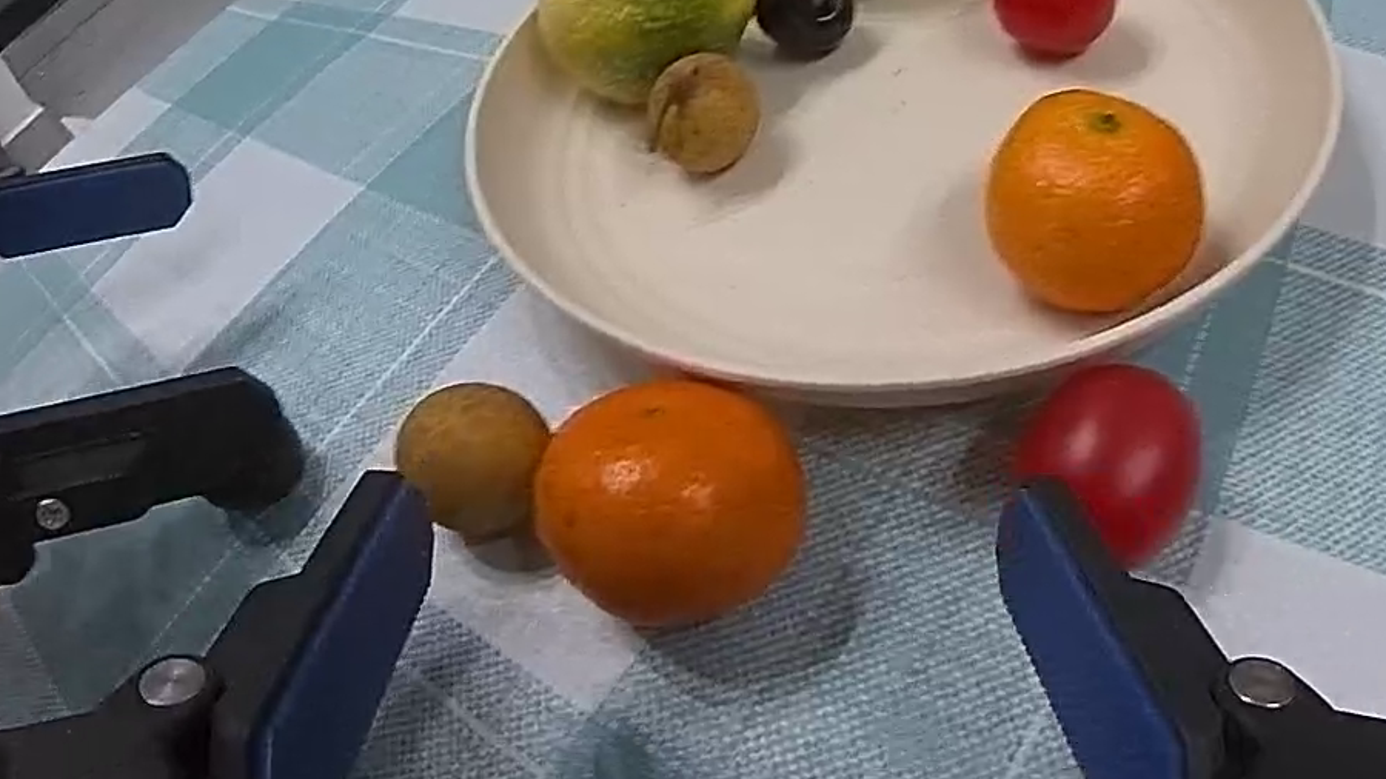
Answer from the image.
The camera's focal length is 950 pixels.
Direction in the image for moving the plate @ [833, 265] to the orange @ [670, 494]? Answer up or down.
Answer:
down
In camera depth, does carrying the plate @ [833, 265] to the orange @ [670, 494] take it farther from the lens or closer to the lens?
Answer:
closer
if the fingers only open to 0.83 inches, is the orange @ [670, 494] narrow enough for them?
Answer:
No.
